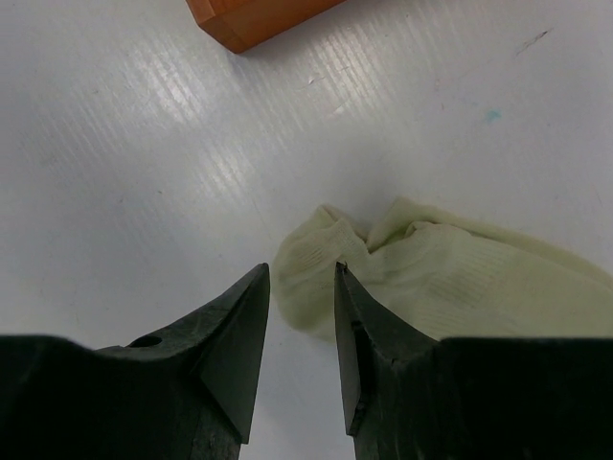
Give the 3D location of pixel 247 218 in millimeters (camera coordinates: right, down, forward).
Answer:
(-32, -4, 182)

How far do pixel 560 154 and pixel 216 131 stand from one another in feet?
0.509

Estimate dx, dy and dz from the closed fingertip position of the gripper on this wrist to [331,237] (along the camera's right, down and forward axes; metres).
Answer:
(0.013, -0.015, 0.018)

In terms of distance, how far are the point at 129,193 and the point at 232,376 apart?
0.417 feet

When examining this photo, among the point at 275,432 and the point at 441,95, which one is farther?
the point at 275,432

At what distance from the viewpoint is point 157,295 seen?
0.640 ft

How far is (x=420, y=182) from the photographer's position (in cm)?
17.2

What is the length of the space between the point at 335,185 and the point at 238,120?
5.4cm

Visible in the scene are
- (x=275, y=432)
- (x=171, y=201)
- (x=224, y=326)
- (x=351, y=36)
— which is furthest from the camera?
(x=275, y=432)

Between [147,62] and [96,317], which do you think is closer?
[147,62]

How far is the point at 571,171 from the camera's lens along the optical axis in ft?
0.547

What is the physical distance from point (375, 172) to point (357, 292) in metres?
0.077

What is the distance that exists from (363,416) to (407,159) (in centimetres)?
12.6

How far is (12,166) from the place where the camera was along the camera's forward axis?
0.604 ft

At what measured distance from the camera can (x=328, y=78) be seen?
0.165 metres

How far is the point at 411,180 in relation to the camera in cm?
17.3

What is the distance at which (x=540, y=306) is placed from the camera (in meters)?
0.170

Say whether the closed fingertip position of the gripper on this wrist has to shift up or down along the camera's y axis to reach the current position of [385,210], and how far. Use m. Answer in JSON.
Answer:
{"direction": "up", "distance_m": 0.027}

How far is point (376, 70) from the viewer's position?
0.163 m

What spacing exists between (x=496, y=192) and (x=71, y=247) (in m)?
0.211

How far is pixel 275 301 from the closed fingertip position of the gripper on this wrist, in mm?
47

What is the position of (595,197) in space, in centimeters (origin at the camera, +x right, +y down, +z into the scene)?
(12.7, -1.4, 16.9)

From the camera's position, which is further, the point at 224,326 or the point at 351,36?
the point at 351,36

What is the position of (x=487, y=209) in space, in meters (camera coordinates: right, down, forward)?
(0.080, -0.009, 0.173)

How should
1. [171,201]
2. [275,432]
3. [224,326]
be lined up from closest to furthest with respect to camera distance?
[224,326] < [171,201] < [275,432]

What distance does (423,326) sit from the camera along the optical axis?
0.181 m

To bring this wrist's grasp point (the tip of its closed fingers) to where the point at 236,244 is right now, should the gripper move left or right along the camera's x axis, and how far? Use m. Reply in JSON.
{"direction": "left", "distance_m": 0.033}
